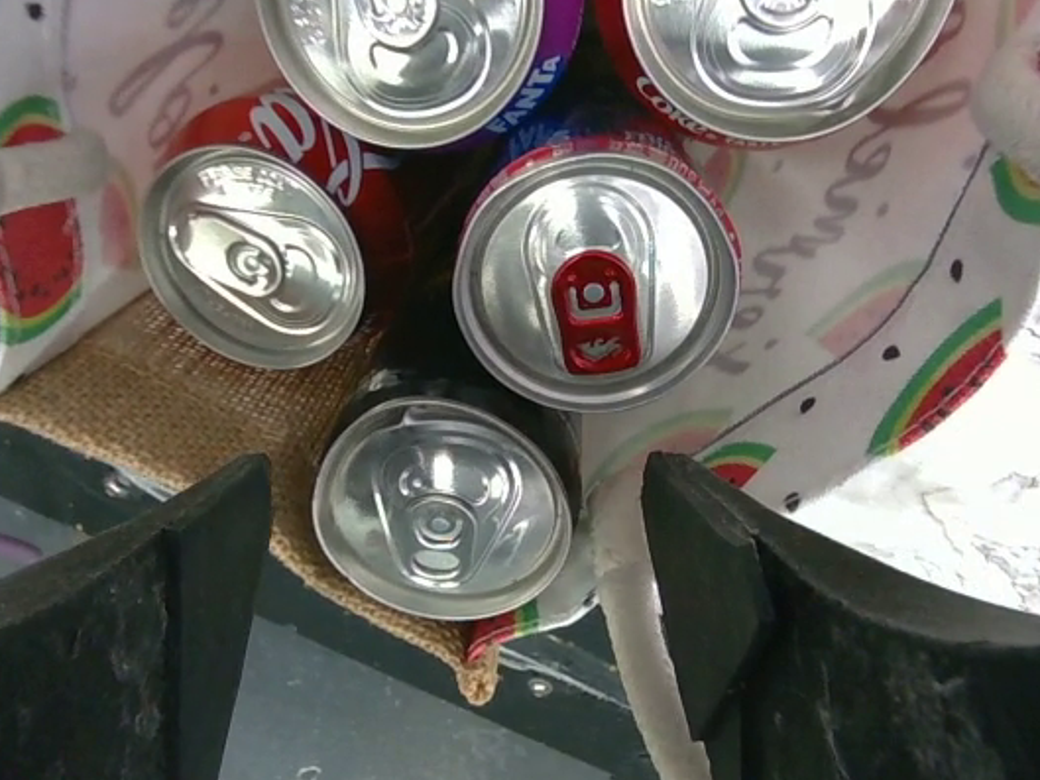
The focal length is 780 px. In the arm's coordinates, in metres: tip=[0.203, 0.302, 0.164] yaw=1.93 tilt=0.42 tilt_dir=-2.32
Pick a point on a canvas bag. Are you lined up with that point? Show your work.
Canvas bag: pixel (99, 18)
Spot straight below the gripper: (458, 465)
Gap right in the picture ≈ -0.075 m
Gap up in the picture ≈ 0.076 m
Picture right, in the arm's axes = (cos(yaw), sin(yaw)) = (cos(1.93), sin(1.93)) = (-0.352, 0.936)
Picture up, in the arm's axes = (-sin(yaw), cos(yaw)) = (-0.936, -0.352)
Move = gap right × picture right + gap up × picture up = -0.075 × (-0.352, 0.936) + 0.076 × (-0.936, -0.352) = (-0.045, -0.097) m
New position = tip + move = (0.203, 0.302) + (-0.045, -0.097) = (0.158, 0.205) m
Length of the move = √((-0.045)² + (-0.097)²) = 0.107 m
Lined up (within 0.02 m)? 0.107 ≥ 0.02, so no
